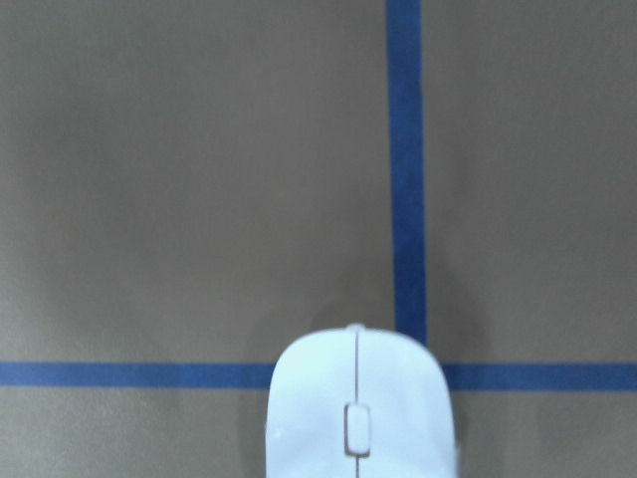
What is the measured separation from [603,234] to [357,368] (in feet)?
0.293

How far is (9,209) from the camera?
0.170 m

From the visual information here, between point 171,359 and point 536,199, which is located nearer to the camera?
point 536,199

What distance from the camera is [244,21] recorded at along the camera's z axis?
151mm

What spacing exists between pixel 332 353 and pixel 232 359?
0.150ft

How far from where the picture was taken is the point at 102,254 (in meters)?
0.168

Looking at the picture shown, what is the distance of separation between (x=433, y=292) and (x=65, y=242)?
133 millimetres

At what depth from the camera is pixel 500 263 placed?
0.152m

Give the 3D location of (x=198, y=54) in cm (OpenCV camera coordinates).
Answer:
(-4.0, -6.2, 15.4)

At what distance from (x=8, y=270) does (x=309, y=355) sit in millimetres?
121

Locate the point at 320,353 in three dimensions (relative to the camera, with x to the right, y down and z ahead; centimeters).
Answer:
(0.1, 3.4, 14.0)

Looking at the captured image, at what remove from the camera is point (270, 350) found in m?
0.165

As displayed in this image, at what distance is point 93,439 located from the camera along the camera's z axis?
178 mm

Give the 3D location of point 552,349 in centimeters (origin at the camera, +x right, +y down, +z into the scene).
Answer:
(7.8, 3.6, 15.3)

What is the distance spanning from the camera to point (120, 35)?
15.7cm

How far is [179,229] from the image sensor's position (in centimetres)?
16.3

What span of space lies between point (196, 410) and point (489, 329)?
0.357 feet

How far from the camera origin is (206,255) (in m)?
0.163

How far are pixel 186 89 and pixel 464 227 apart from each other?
0.104 m
